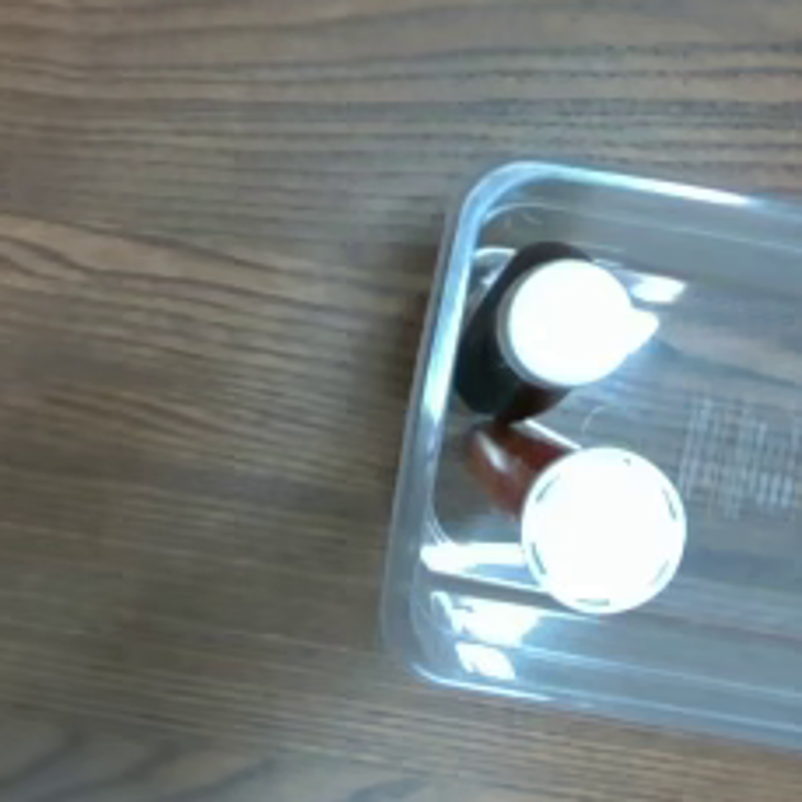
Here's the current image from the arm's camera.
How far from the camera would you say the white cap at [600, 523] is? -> Looks like 235 mm.
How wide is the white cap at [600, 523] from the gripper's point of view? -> Approximately 33 mm.
